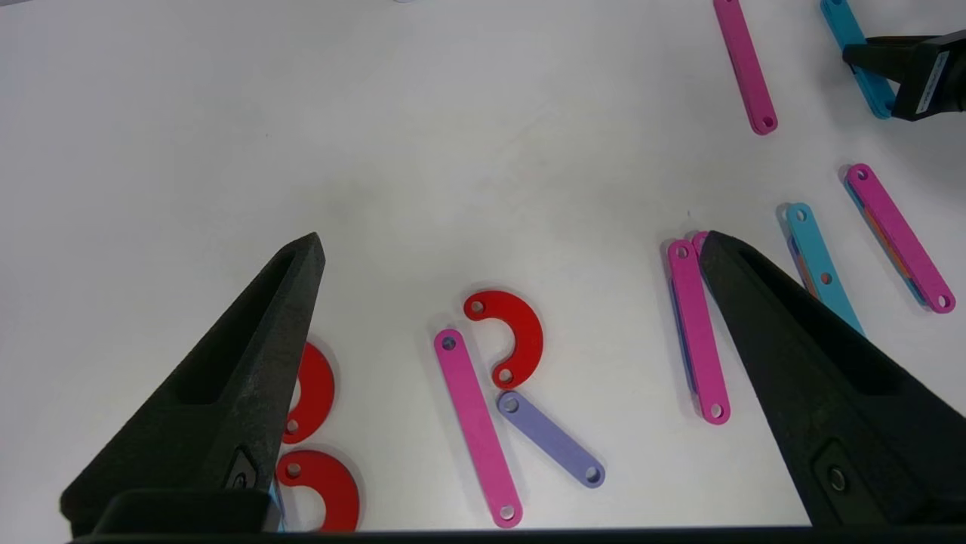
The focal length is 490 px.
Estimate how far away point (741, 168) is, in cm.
37.9
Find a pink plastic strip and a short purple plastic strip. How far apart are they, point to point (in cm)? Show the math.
Pink plastic strip: pixel (491, 467), depth ≈ 31.2 cm
Short purple plastic strip: pixel (515, 406), depth ≈ 32.8 cm
Difference in the image plane ≈ 3.8 cm
Depth difference = 32.8 - 31.2 = 1.6 cm
Straight-line distance = √(difference in the image plane² + depth difference²) = √(3.8² + 1.6²) = 4.1 cm
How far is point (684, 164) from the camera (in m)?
0.375
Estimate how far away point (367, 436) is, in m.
0.317
